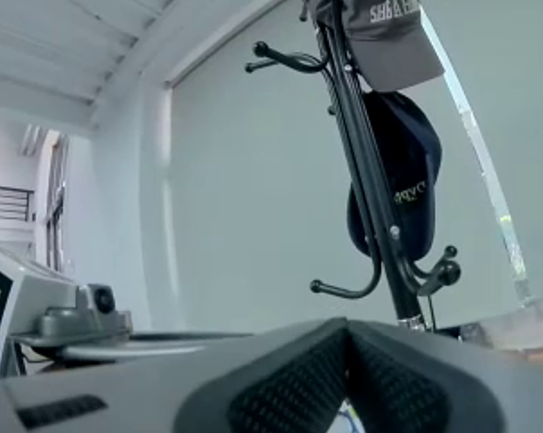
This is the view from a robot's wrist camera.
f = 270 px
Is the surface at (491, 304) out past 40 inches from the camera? No.
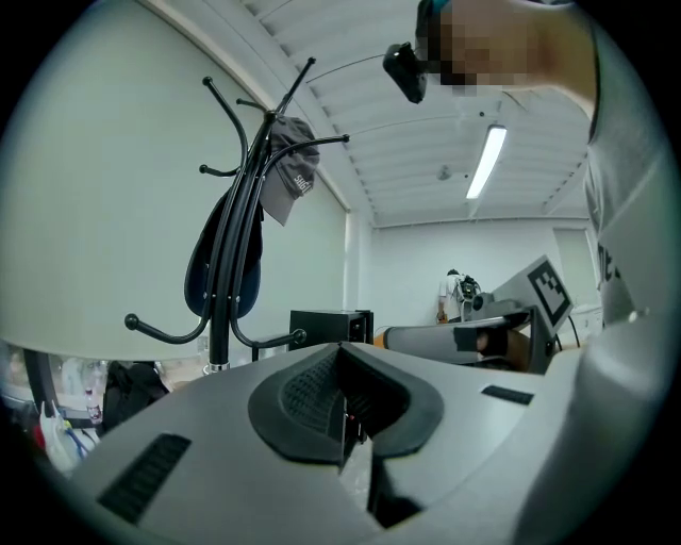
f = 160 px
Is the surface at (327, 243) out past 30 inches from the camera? Yes.
